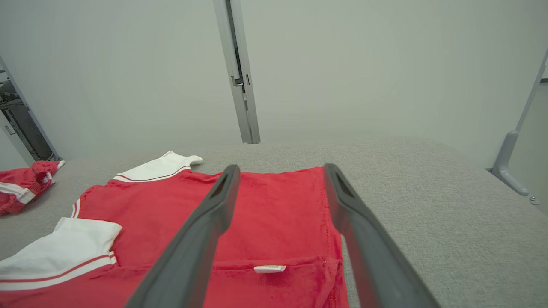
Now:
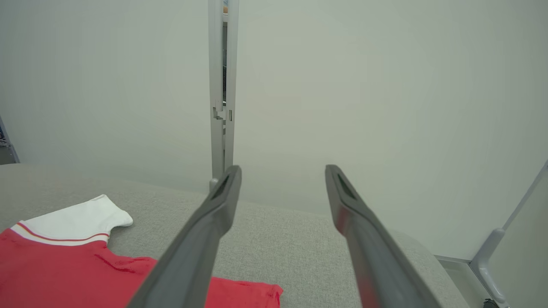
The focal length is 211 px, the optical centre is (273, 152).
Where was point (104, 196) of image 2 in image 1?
[171, 152]
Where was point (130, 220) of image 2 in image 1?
[200, 159]
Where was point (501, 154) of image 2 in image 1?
[500, 57]
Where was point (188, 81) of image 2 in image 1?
[205, 57]
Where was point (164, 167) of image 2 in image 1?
[199, 143]
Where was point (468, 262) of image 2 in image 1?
[490, 170]
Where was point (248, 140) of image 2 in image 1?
[268, 99]
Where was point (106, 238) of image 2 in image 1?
[189, 168]
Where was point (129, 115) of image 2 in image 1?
[160, 102]
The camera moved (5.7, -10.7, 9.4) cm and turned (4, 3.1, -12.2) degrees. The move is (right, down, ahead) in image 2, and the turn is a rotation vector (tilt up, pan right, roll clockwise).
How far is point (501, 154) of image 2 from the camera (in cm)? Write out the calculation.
In image 1: (500, 57)
Lens distortion: too large to triangulate
Depth ≈ 59.3 cm
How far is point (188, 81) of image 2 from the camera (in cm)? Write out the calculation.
In image 1: (205, 57)
Lens distortion: small
With the camera's turn undone = (205, 57) rotated by (-4, -3.1, 12.2) degrees = (215, 60)
Parallax in x = 215 − 188 = 27 px
Pixels from centre = 215 − 273 = -58 px
Depth = (focal length × move right − pixels from centre × move ahead) ÷ parallax = (211 × 5.7 − (-58) × 9.4) ÷ 27 = (1202.7 − (-545.2)) ÷ 27 = 1747.9 ÷ 27 = 64.7 cm
